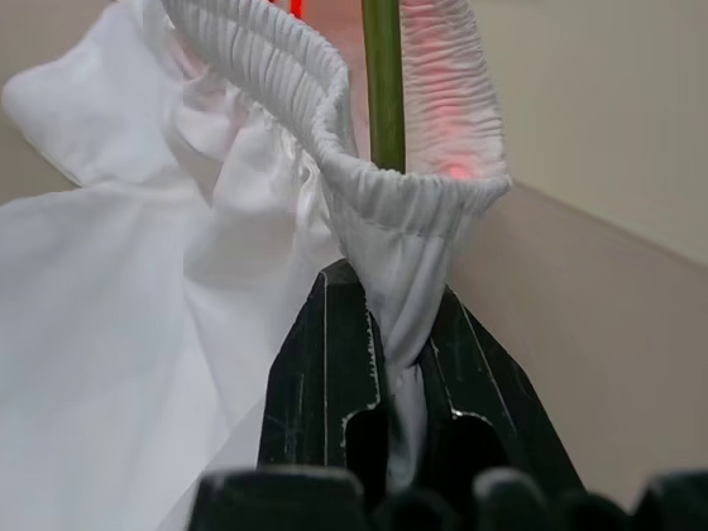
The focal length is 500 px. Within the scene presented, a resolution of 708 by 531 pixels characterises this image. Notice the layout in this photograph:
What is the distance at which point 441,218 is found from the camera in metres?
0.062

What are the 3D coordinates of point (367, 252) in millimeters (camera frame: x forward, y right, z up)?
(67, 2, 2)

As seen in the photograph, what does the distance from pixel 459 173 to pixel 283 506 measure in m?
0.059

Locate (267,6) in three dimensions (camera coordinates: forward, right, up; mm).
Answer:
(86, -15, 46)

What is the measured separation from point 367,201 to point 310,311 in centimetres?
1.7

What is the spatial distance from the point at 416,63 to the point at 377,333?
5.6cm

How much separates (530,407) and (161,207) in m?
0.217

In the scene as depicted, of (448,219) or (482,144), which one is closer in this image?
(448,219)

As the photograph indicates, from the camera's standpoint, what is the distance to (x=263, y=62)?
91 mm

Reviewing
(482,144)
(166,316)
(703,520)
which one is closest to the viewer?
(703,520)

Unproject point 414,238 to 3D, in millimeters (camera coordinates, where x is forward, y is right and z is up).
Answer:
(63, 8, 3)

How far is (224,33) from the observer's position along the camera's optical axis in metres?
0.095

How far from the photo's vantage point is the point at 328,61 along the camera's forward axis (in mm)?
78

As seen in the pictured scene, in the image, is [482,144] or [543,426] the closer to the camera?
[543,426]

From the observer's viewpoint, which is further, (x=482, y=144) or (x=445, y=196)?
(x=482, y=144)

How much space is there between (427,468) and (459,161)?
50 mm

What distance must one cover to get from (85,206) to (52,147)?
0.065 m

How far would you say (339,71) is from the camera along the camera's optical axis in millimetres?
76

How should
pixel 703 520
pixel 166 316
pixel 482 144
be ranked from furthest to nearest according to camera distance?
pixel 166 316, pixel 482 144, pixel 703 520

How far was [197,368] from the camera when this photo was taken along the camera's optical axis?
0.657ft

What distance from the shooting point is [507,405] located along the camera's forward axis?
2.41 inches

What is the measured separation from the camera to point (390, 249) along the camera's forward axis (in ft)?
0.213

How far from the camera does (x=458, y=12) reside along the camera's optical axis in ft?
0.308
